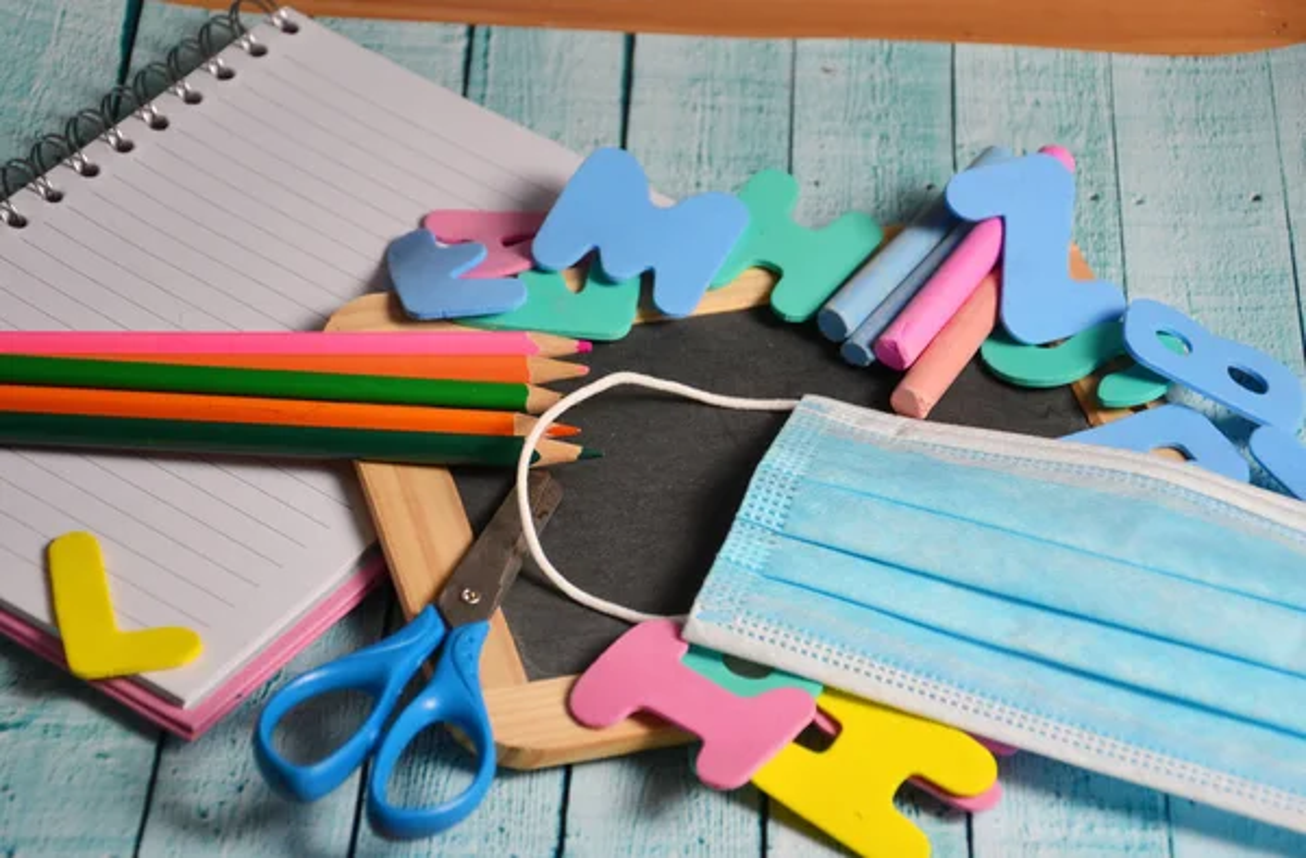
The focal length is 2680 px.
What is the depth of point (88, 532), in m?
0.87
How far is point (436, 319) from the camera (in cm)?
91.5
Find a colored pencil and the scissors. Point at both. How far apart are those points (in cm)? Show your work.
Colored pencil: pixel (390, 366), depth ≈ 88.6 cm
Scissors: pixel (399, 671), depth ≈ 81.3 cm
Difference in the image plane ≈ 9.5 cm
Depth difference = 88.6 − 81.3 = 7.3 cm
Straight-line distance = √(difference in the image plane² + depth difference²) = √(9.5² + 7.3²) = 12.0 cm
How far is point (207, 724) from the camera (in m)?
0.84
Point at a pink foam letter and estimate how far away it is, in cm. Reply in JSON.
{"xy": [688, 704], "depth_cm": 80.9}
